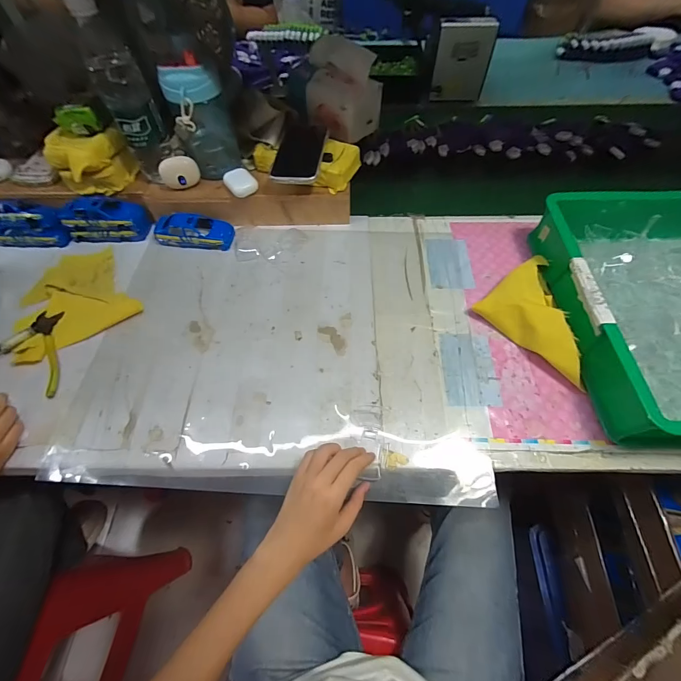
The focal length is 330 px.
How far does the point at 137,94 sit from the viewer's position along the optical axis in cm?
49.4

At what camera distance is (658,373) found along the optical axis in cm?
42.2

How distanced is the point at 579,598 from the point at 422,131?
3.236 ft

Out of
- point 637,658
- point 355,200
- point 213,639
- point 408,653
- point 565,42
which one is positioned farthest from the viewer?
point 565,42

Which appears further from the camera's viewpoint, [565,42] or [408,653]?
[565,42]

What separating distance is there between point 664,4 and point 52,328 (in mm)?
1812

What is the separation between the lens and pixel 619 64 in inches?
35.93

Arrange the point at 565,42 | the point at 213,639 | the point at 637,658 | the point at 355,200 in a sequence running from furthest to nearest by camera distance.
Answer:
1. the point at 565,42
2. the point at 355,200
3. the point at 637,658
4. the point at 213,639

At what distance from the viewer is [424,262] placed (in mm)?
543

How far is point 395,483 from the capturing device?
38.1cm

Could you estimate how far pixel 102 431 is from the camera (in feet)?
1.353

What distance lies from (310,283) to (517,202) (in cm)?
53.2

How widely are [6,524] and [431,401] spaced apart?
61.2 centimetres

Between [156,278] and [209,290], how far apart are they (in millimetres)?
93

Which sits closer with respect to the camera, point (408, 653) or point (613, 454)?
point (613, 454)

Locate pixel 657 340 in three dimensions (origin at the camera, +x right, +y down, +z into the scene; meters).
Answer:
(0.428, 0.000, 0.443)

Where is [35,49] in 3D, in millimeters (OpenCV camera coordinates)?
(-700, -666, 752)

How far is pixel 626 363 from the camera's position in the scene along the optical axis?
360mm

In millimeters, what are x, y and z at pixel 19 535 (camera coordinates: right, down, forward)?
(-475, 288, 486)

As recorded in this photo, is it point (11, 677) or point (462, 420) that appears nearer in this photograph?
point (462, 420)

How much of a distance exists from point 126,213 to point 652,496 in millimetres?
958

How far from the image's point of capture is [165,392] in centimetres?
43.5

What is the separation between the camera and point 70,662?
0.854m
